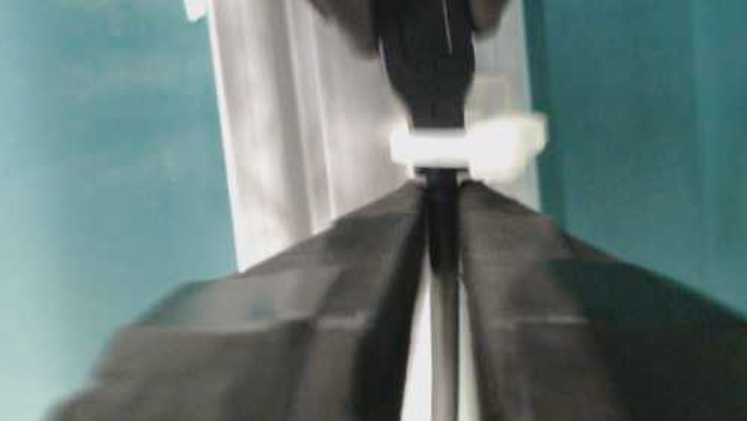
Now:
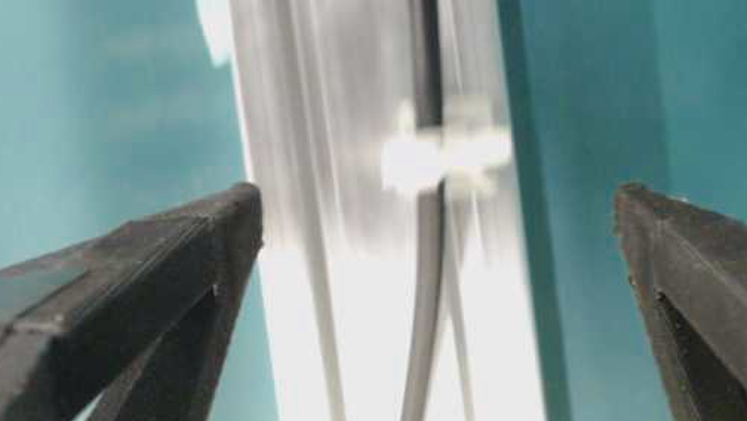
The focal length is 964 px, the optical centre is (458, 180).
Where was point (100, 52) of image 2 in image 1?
[57, 5]
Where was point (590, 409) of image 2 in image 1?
hidden
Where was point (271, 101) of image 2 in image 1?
[255, 69]
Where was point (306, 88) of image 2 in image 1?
[294, 55]
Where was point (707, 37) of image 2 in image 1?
out of view
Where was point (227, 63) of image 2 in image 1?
[204, 20]
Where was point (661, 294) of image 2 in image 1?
on the gripper
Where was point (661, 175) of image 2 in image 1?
[690, 163]
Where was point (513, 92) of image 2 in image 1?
[529, 65]
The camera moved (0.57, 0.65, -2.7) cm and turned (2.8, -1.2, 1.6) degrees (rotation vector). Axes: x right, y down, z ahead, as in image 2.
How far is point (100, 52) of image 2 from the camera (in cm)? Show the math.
In image 1: (57, 5)
Lens distortion: small
With the camera's turn undone = (57, 5) rotated by (-2.8, 1.2, -1.6) degrees = (79, 65)
Parallax in x = 79 − 100 = -21 px
Pixels from centre = 79 − 458 = -379 px
Depth = (focal length × move right − pixels from centre × move ahead) ÷ parallax = (964 × 0.57 − (-379) × (-2.7)) ÷ (-21) = (549.48 − 1023.3) ÷ (-21) = -473.82 ÷ (-21) = 22.6 cm
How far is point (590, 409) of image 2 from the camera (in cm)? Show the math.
In image 1: hidden, so can't triangulate
Depth by eye ≈ 24.7 cm
